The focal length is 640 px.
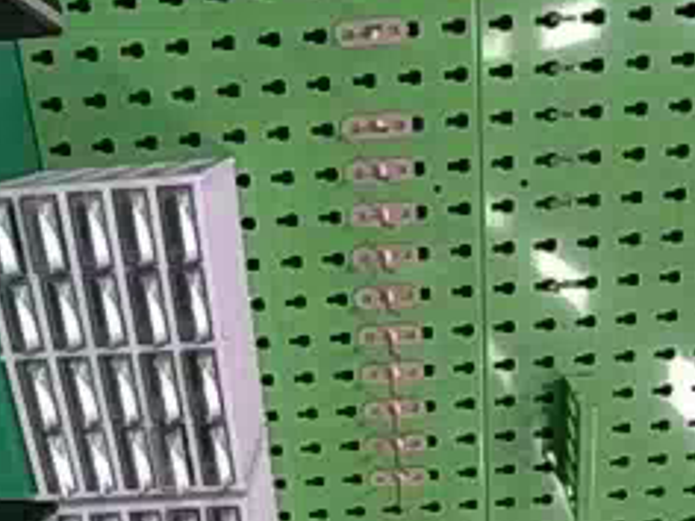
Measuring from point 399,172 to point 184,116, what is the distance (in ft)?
0.813

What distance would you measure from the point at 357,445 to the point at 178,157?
1.402 feet

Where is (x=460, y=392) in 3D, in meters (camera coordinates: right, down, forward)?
(0.142, 0.166, 0.793)

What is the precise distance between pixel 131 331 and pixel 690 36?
658 mm

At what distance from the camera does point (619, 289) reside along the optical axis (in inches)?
29.59

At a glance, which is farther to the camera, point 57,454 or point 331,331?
point 331,331

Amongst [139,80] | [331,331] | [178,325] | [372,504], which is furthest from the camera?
[372,504]

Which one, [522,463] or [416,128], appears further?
[522,463]

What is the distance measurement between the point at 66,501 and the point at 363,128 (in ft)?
1.678

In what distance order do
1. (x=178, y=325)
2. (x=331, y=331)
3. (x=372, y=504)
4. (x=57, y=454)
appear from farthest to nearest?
1. (x=372, y=504)
2. (x=331, y=331)
3. (x=57, y=454)
4. (x=178, y=325)

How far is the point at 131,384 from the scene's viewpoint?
2.077 feet

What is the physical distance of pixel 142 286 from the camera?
0.616 meters

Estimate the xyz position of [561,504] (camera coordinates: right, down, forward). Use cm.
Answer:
(28.5, 32.6, 83.4)

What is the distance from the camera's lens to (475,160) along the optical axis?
0.716 meters

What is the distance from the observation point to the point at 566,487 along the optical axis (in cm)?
78.7

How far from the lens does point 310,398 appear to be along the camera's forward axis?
800 mm

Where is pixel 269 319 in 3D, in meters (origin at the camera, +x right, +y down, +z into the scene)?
(-0.094, 0.072, 0.774)

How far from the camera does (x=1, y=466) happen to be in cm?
62.1

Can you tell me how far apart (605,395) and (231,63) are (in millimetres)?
601

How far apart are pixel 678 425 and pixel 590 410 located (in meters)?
0.175

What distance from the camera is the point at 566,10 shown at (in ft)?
2.200

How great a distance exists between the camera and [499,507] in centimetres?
83.6

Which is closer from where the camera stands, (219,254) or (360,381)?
(219,254)
